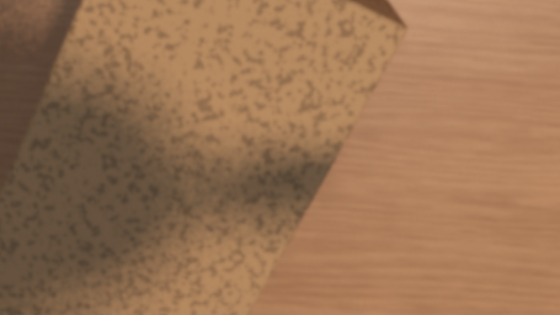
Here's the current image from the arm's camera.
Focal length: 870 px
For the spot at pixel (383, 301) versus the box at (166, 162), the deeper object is the spot at pixel (383, 301).
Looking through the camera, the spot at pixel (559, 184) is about 33.5 centimeters away.
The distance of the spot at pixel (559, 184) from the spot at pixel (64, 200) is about 18.9 centimeters.
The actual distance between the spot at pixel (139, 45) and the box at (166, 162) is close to 3.5 centimeters.
